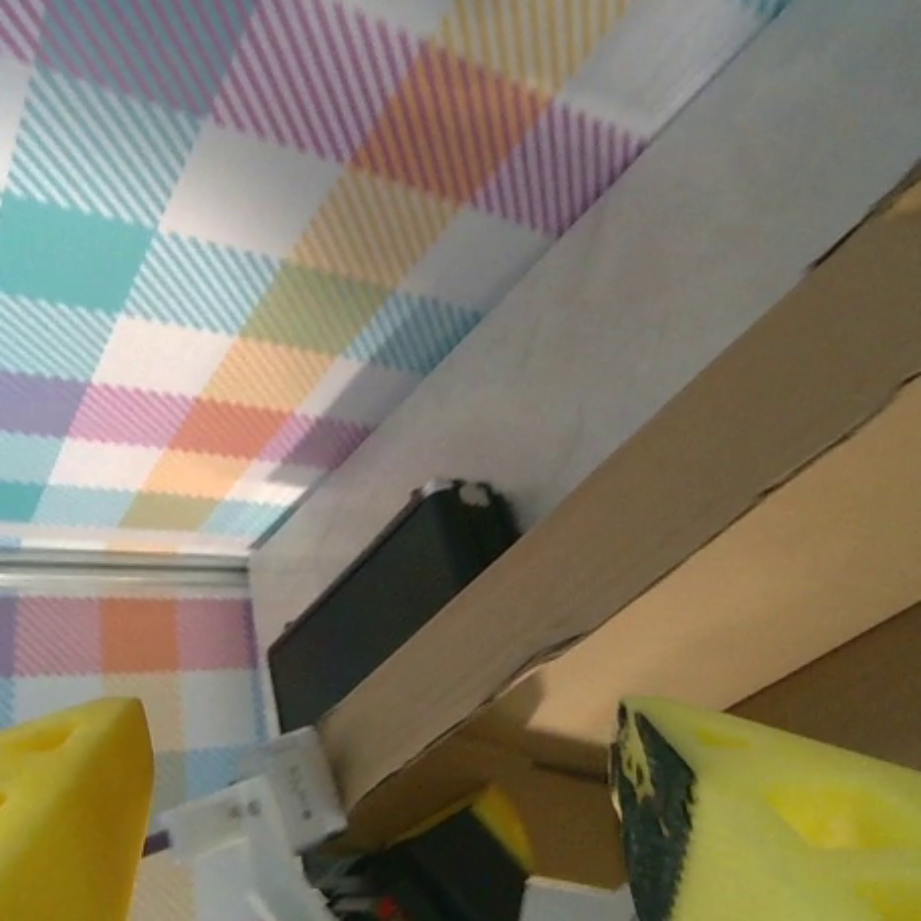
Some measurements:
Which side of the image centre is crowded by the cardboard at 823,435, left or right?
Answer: right
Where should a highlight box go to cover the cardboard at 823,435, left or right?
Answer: right
